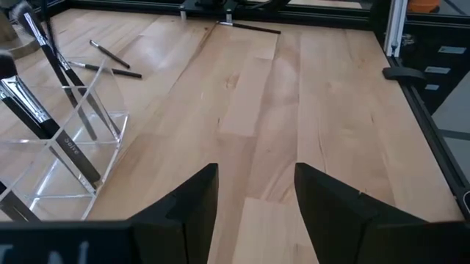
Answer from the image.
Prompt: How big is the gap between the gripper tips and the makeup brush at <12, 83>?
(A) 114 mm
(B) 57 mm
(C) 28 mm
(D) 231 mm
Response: D

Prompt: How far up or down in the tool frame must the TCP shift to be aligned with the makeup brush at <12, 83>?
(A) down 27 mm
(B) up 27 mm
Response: B

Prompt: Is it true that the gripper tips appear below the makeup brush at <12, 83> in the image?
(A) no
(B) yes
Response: B

